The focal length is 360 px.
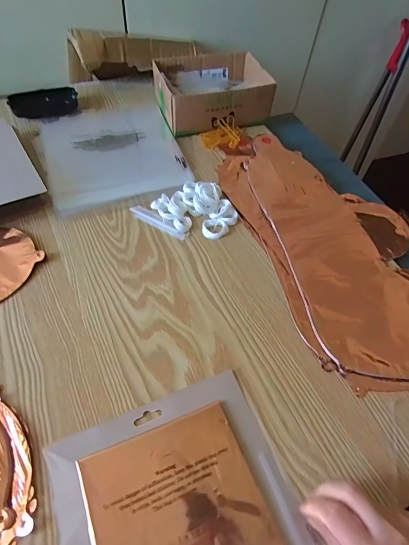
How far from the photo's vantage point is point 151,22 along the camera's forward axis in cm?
87.5

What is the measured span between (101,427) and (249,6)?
931mm

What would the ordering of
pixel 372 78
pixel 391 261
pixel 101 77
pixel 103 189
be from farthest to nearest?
pixel 372 78 → pixel 101 77 → pixel 103 189 → pixel 391 261

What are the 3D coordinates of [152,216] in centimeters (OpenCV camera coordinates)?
(-7.3, -7.9, 50.0)

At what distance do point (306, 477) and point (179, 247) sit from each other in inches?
11.64

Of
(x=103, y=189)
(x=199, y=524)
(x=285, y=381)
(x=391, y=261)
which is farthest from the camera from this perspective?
(x=103, y=189)

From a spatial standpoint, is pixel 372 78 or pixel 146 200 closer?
pixel 146 200

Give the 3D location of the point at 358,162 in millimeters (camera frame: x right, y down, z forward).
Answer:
(506, -364, 1172)

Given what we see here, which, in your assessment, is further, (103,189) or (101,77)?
(101,77)

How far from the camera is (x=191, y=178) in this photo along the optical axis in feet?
1.78

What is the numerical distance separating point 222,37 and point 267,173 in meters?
0.56

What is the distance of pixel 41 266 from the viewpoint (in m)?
0.45

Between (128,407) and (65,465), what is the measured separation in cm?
7.1

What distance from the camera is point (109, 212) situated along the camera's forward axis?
1.657ft

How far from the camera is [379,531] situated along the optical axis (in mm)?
261

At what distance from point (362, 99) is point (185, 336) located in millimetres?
1163

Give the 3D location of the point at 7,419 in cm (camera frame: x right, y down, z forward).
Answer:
(-18.8, 14.0, 33.9)

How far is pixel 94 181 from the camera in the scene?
0.54m

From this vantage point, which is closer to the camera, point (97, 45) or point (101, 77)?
point (97, 45)

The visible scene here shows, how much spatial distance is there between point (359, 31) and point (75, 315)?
1183mm

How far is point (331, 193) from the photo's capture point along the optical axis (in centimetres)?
53.5

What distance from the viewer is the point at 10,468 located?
315mm

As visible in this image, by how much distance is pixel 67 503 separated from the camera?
305 mm
